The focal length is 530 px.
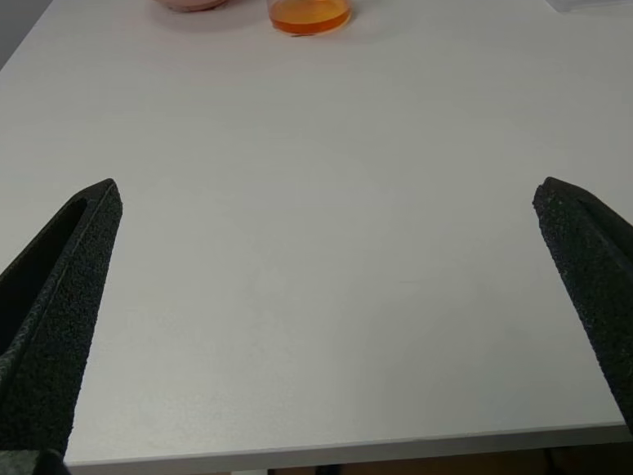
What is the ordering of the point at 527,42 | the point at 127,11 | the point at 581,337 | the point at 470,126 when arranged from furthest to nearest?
the point at 127,11, the point at 527,42, the point at 470,126, the point at 581,337

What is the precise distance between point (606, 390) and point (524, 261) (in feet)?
0.229

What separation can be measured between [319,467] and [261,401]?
0.121 feet

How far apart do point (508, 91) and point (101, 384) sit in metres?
0.308

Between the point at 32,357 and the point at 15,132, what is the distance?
366mm

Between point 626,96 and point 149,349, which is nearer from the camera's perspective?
point 149,349

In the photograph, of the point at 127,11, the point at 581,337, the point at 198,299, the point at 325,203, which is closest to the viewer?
the point at 581,337

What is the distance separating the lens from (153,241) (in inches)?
11.68

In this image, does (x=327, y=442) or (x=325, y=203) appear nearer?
(x=327, y=442)

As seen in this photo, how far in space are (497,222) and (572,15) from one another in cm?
24.0

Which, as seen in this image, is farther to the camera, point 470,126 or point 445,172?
point 470,126

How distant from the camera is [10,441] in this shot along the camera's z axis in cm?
6.9

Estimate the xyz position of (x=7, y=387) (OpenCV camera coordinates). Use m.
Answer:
(-0.041, 0.020, 0.069)

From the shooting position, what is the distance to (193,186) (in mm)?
323

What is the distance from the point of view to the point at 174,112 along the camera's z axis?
1.239ft

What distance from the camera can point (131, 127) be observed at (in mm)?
370

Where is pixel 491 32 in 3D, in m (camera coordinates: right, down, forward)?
(0.137, -0.161, 0.412)

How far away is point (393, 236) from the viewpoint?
28.5 cm

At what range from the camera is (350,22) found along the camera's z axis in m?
0.441

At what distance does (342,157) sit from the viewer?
33.0 cm

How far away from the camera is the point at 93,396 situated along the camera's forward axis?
9.34 inches

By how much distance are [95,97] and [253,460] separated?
1.008ft

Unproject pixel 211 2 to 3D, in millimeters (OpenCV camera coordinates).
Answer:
(-100, -223, 485)
